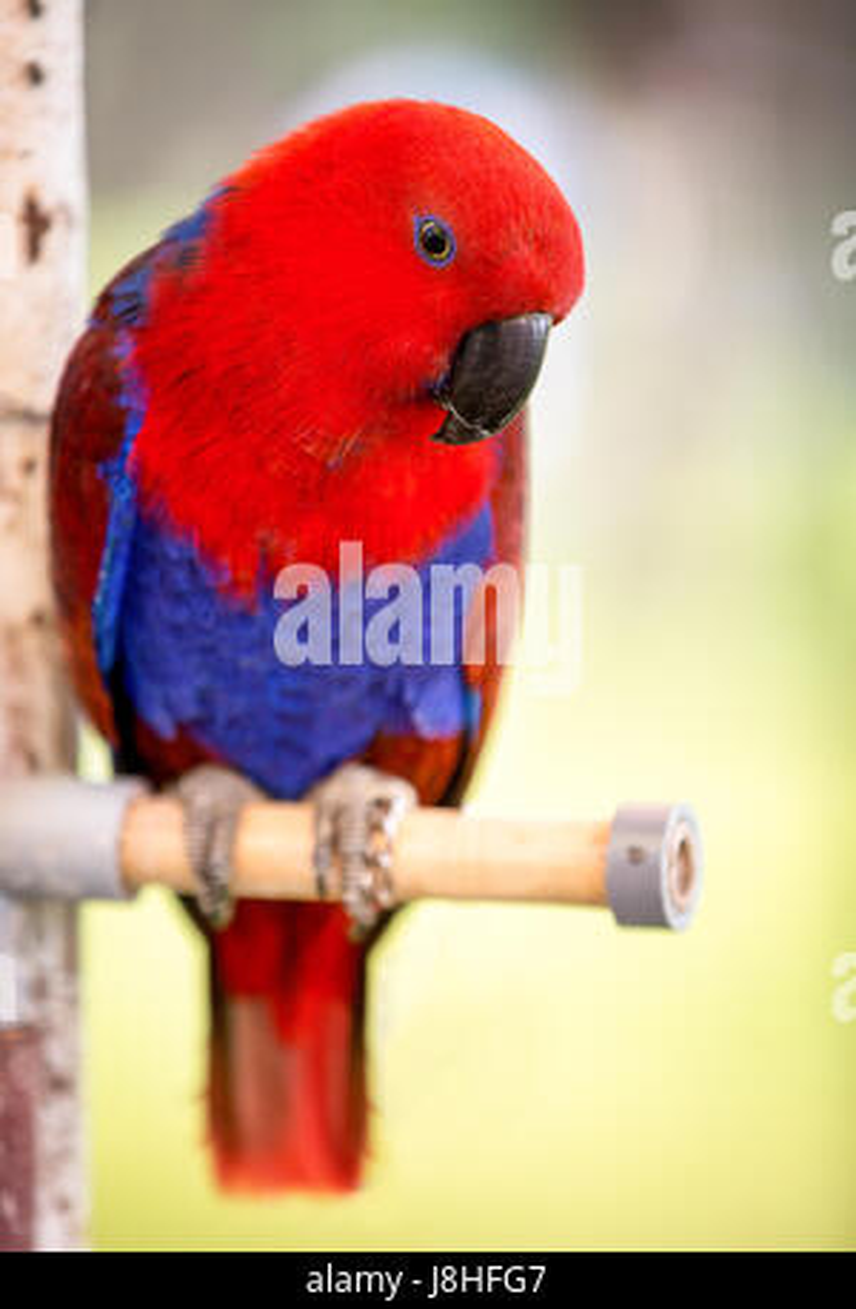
Judging by the image, how wide do you think the light wood dowel at 415,868 is? (Unit: centimetres) Number only.
Answer: 2.3
how long is the light wood dowel at 415,868
(Unit: centimetres) Number only.
Answer: 13.8
What is the longest measurement of the red parrot at 258,477? (Unit: centimetres) Number only.
Answer: 32.4
Tell me if the red parrot at 258,477 is wider than 20 centimetres.
Answer: no
